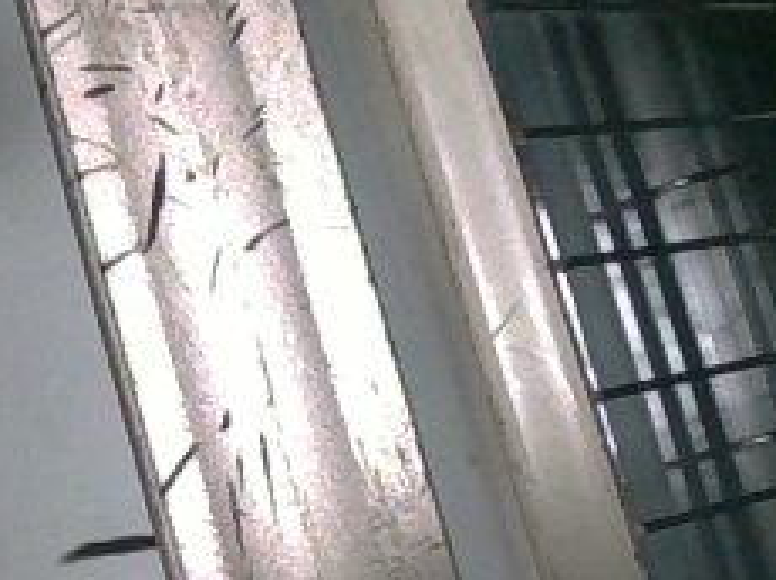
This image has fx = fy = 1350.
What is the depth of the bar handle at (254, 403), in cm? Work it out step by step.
Real size ≈ 2.2 cm
Opposite edges: (132, 434), (394, 369)
Apparent size = √((394 - 132)² + (434 - 369)²) = 270 px
Distance = focal length × real size / apparent size = 1350 × 2.2 / 270 = 11.0 cm
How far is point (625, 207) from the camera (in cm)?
29.5
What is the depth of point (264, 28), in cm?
11.2
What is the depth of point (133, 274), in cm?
10.8
